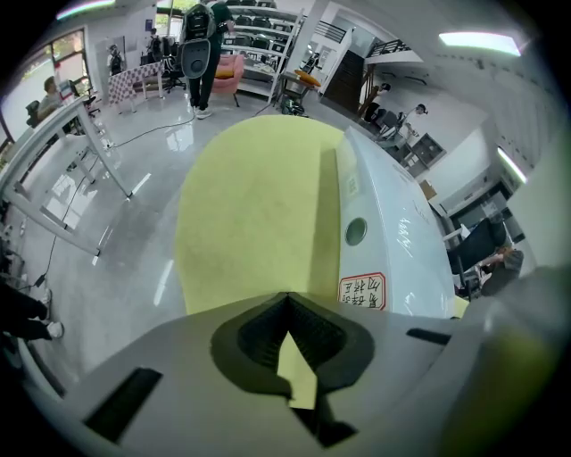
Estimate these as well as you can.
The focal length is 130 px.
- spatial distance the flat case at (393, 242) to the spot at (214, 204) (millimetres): 163
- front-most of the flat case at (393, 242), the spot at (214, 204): flat case at (393, 242)
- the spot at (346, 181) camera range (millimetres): 172
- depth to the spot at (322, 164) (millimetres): 209
